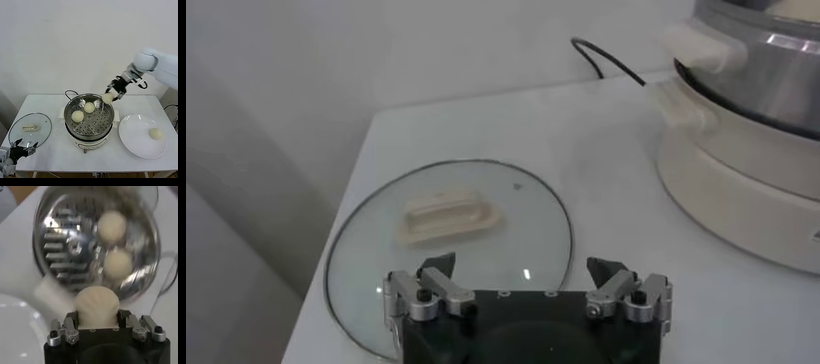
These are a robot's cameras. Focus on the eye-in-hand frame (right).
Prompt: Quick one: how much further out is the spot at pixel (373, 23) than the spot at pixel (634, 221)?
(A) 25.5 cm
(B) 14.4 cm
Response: (B) 14.4 cm

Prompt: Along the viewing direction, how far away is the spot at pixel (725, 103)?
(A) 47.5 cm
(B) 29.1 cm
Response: (B) 29.1 cm

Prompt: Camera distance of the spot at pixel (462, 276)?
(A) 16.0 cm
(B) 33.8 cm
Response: (B) 33.8 cm

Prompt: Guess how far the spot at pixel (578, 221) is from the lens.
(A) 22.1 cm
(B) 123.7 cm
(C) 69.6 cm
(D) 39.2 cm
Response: (D) 39.2 cm

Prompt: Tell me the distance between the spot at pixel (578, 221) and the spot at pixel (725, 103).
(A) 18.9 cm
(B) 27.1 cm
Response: (A) 18.9 cm

